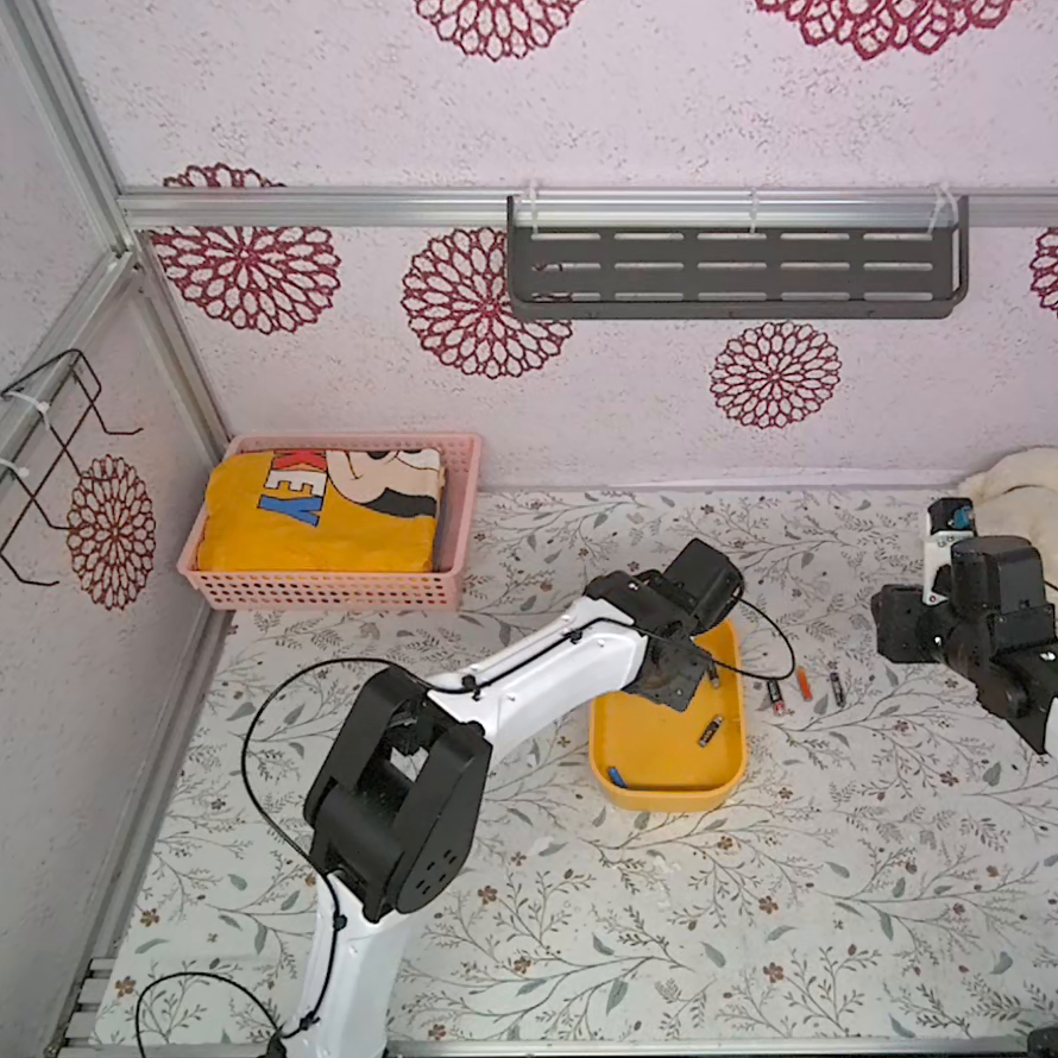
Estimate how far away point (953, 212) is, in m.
0.937
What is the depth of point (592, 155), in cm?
92.6
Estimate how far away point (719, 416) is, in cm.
120.7
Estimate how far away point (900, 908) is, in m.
0.877
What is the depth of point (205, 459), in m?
1.181
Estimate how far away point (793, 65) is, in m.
0.862
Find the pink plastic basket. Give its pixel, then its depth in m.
(284, 520), 1.092 m
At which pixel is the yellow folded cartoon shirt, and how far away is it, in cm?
(377, 509), 112.8 cm
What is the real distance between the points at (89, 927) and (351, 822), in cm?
57.3
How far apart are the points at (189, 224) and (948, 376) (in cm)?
93.1
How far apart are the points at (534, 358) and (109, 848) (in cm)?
74.6
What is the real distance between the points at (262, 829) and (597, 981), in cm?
38.5
